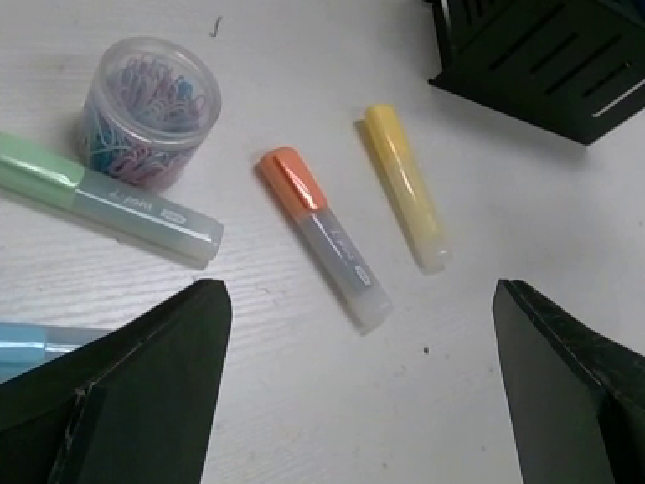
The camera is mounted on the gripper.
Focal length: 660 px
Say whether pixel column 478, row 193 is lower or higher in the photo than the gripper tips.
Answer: Higher
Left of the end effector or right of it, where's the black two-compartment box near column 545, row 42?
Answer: right
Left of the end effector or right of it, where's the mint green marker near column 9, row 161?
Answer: left
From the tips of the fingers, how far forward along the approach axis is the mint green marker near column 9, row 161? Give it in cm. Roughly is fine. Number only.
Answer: 12
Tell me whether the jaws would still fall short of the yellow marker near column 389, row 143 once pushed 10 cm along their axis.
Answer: Yep
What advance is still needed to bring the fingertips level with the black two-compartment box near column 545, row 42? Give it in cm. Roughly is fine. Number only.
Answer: 33
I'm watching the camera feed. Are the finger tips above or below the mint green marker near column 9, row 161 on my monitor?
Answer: Below
